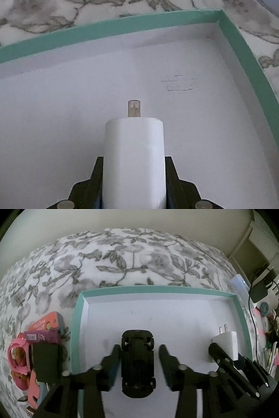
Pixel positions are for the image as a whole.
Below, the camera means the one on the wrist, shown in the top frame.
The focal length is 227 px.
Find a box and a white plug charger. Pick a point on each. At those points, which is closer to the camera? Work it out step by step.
Box: at (256, 66), depth ~ 13.3 cm
White plug charger: at (133, 169), depth ~ 9.0 cm
Compare the depths: 9.0 < 13.3
Answer: white plug charger
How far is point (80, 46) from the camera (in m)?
0.16
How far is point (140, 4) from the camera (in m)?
0.20
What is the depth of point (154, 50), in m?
0.17
